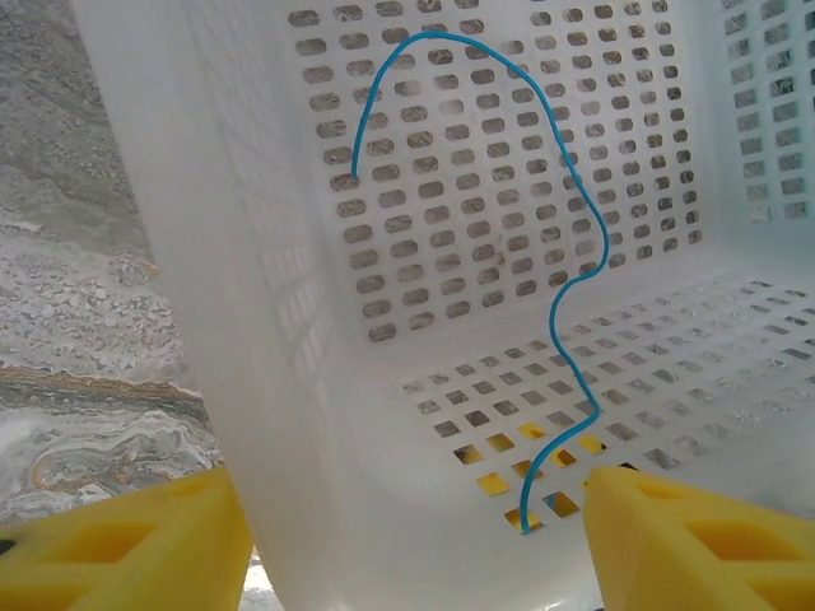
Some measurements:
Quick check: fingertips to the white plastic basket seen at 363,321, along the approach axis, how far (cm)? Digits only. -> 9.6
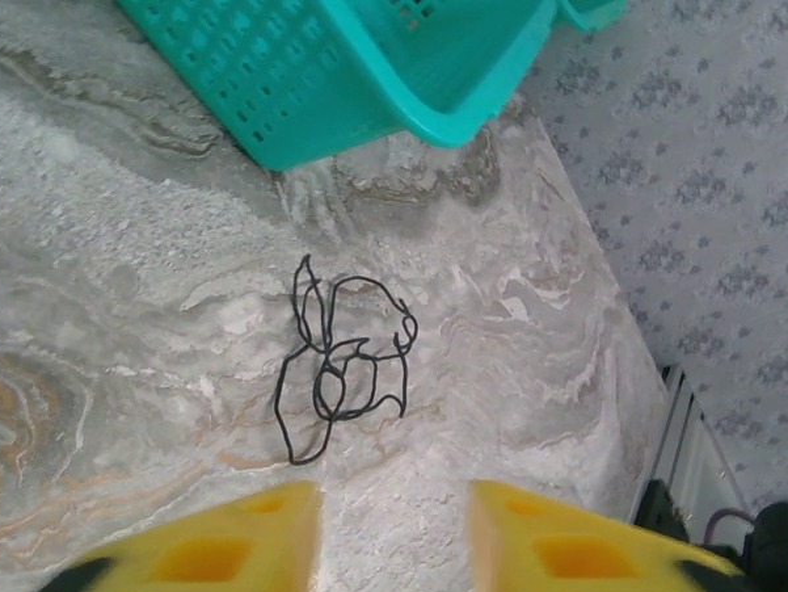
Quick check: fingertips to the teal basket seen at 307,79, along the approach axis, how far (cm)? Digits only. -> 14.4
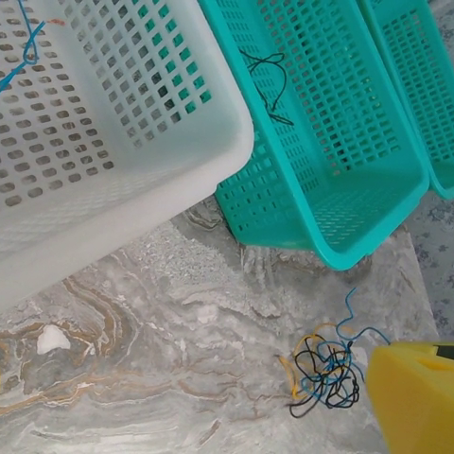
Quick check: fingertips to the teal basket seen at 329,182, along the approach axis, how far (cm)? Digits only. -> 37.8
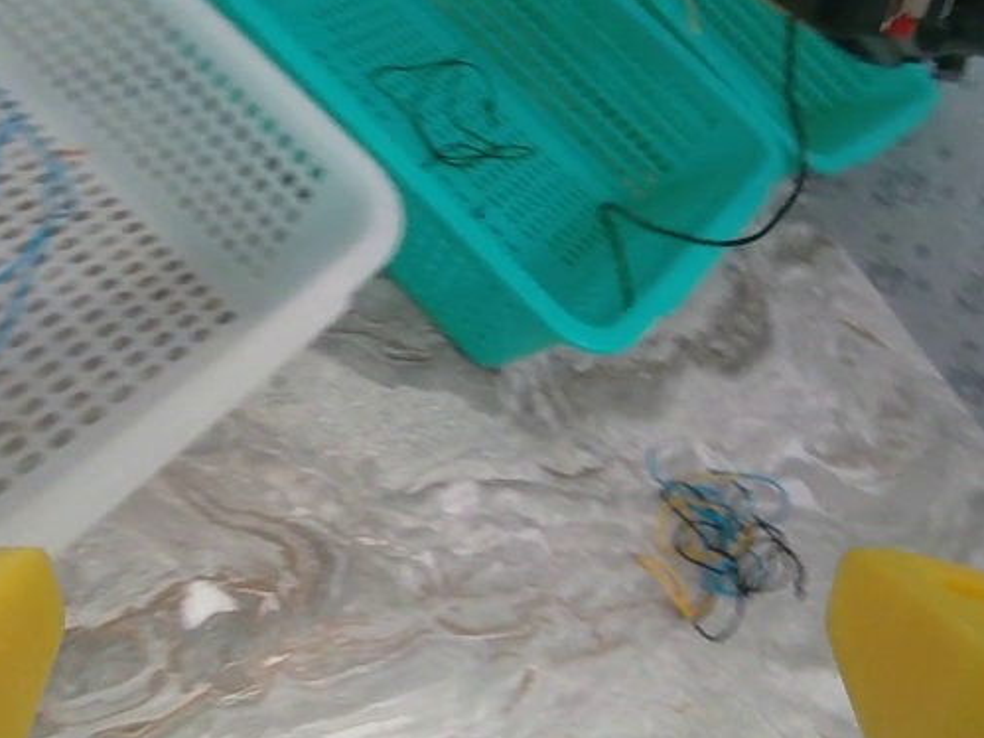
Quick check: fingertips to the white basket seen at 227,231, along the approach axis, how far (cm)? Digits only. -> 29.3
